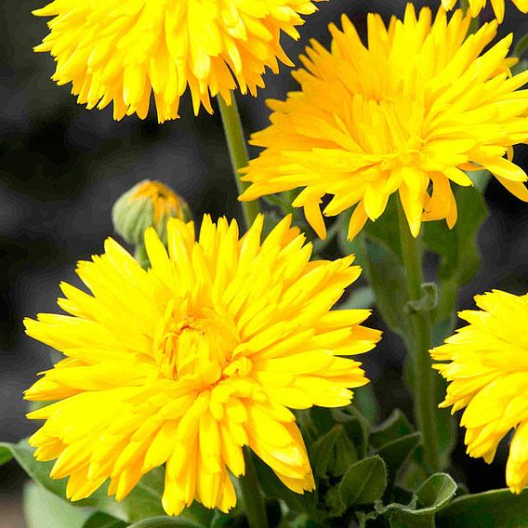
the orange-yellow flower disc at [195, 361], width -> That'd be about 71 mm.
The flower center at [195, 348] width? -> Something like 17 mm.
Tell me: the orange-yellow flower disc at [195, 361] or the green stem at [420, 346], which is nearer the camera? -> I'd say the orange-yellow flower disc.
